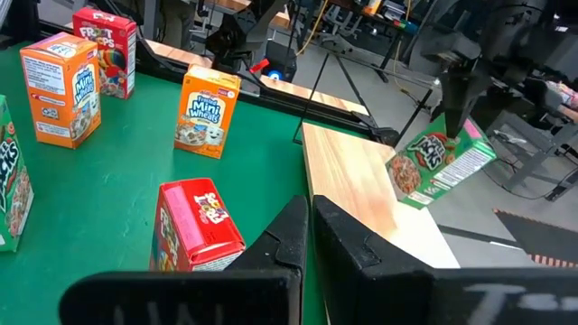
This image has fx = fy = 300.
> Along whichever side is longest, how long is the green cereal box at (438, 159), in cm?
I'd say 13.2 cm.
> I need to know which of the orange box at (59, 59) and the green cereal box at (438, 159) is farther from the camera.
The green cereal box is further.
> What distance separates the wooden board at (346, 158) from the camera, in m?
Somewhere near 0.502 m.
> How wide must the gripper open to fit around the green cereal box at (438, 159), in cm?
Maybe 8.1 cm.
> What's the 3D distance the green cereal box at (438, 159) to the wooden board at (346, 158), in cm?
The distance is about 16.1 cm.
